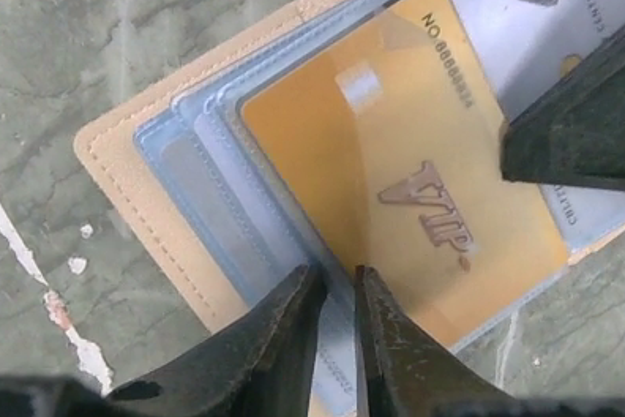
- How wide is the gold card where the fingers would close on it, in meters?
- 0.055 m
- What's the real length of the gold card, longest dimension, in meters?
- 0.084 m
